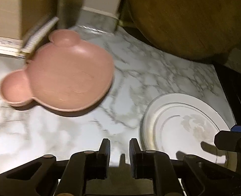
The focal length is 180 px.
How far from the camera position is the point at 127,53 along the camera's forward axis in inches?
18.15

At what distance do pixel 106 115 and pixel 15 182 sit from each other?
0.26 meters

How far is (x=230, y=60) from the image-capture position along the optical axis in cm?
66.3

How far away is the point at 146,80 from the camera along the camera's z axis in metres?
0.41

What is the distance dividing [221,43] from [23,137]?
0.54m

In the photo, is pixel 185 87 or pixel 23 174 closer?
pixel 23 174

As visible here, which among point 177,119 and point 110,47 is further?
point 110,47

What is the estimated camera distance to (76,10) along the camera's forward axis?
45.7cm

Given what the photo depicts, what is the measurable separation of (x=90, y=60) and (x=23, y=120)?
0.19m

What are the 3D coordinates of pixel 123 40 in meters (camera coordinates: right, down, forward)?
(0.009, -0.162, 0.502)

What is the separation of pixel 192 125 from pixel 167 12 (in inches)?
11.22

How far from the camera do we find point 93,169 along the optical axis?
0.306 ft

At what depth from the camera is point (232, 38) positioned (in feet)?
1.46

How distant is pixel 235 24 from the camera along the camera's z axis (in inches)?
16.19

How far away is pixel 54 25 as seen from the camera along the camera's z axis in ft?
1.24

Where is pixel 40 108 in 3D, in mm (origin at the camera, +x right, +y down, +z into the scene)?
(-132, 17, 288)

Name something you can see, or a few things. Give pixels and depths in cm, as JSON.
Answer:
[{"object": "white plate", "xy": [181, 124], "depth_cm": 32.7}, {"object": "pink bear-shaped plate", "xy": [70, 77], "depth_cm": 34.7}]

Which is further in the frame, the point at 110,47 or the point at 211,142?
the point at 110,47
